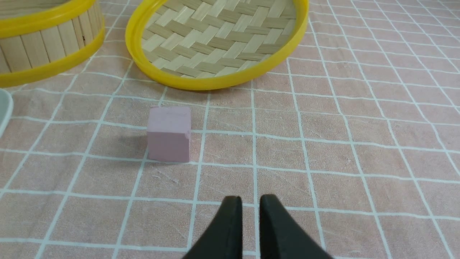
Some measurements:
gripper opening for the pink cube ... 3.4cm
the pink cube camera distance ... 27.1cm
